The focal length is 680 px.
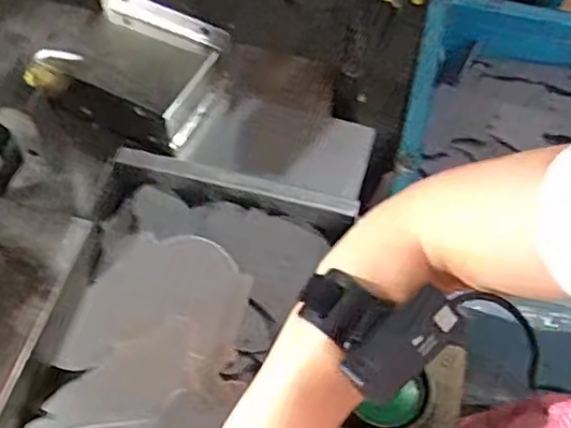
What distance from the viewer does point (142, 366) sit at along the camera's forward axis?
0.52 m

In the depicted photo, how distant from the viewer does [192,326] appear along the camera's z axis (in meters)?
0.54

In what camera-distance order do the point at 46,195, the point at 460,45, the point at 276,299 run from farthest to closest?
the point at 460,45, the point at 46,195, the point at 276,299

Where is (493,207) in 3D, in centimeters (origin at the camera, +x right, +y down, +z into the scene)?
(11.4, -0.4, 37.1)

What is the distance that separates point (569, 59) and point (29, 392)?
1.37 metres

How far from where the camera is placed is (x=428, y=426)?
634 millimetres

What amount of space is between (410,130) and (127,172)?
80.3 cm

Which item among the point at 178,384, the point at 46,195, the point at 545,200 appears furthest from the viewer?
the point at 46,195

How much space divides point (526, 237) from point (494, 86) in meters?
1.18

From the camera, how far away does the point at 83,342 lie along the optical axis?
0.52 metres

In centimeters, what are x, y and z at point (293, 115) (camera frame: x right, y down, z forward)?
(0.9, -11.3, 78.4)

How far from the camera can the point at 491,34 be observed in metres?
1.49

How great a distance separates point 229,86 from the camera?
0.79m

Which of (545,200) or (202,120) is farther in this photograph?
(202,120)

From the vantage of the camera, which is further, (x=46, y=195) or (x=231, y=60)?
(x=231, y=60)

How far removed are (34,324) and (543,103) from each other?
1.21 m

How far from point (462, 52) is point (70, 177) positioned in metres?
1.04

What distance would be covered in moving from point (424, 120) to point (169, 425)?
3.285 feet

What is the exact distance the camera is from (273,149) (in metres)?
0.77

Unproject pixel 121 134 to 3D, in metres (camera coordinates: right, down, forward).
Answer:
(-0.181, -0.087, 0.758)

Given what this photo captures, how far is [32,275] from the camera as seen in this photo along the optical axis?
486 millimetres

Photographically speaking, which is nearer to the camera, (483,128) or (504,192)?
(504,192)

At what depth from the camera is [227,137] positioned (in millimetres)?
769
